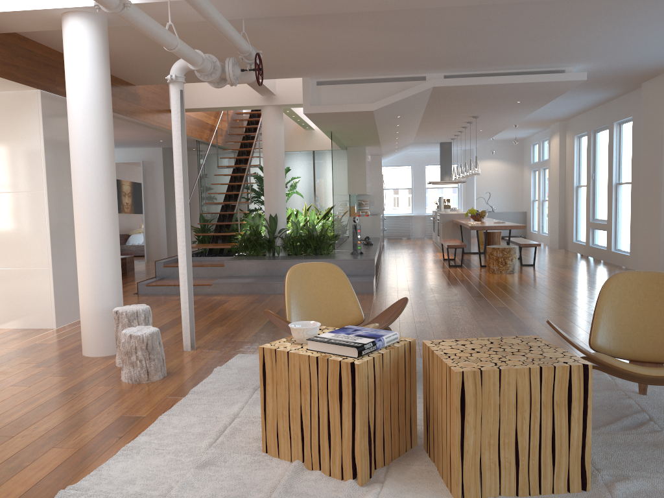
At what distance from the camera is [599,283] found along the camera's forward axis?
753cm

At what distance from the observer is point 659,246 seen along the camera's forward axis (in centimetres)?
764

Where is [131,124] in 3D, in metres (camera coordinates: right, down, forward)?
(-2.91, -1.82, 8.36)

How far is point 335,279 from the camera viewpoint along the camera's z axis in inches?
160

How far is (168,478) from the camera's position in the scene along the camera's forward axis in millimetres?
2459

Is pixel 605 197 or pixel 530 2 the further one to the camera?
pixel 605 197

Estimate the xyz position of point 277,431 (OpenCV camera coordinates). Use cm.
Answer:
(-25, 83, 261)

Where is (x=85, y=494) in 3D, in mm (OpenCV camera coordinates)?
(-998, 993, 2326)

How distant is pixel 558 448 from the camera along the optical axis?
7.36 ft

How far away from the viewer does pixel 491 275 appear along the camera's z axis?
8.58m

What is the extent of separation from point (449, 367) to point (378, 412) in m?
0.40

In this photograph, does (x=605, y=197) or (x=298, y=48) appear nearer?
(x=298, y=48)

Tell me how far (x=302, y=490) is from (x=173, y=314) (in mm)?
4109

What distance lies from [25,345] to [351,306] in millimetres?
2941

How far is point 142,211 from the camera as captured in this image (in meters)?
11.9

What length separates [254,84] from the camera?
7524mm

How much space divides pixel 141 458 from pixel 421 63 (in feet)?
17.5

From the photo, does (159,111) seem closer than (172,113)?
No

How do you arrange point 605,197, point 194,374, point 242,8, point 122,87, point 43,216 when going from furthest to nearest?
point 605,197 → point 122,87 → point 43,216 → point 242,8 → point 194,374

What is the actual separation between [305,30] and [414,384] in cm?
366

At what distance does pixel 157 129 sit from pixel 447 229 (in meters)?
6.33

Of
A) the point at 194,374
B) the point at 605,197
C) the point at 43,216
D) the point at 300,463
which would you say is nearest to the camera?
the point at 300,463

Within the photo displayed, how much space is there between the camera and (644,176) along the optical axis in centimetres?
809
